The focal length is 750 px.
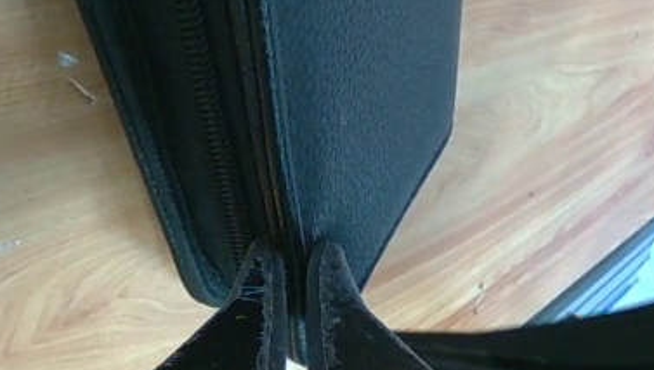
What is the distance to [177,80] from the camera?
122 mm

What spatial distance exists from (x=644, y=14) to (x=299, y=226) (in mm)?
322

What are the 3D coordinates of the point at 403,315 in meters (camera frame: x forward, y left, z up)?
(0.333, -0.033, -0.057)

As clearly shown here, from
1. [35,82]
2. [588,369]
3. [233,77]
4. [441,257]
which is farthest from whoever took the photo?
[441,257]

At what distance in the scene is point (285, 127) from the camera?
0.12 meters

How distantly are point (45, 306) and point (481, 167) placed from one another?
0.672ft

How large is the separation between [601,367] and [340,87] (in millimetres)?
118

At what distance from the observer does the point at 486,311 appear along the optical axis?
42.8 centimetres

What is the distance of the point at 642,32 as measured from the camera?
1.329ft

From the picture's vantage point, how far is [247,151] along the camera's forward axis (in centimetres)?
12.3

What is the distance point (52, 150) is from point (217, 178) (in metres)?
0.04

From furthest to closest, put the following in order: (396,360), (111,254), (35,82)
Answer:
1. (111,254)
2. (35,82)
3. (396,360)

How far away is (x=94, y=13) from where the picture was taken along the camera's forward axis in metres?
0.13

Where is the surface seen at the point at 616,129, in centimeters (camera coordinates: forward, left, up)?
(45.7, -17.5, 3.4)

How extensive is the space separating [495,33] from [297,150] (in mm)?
165

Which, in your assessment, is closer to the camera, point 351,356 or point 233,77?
point 351,356

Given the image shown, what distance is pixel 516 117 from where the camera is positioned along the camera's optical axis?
0.32 m

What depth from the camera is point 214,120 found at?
120 millimetres

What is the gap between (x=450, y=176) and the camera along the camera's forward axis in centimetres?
29.8

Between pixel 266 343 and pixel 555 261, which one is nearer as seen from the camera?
pixel 266 343

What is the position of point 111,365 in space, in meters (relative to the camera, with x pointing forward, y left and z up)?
(0.193, 0.056, -0.046)

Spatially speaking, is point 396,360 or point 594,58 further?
point 594,58

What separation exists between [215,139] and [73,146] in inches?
1.66
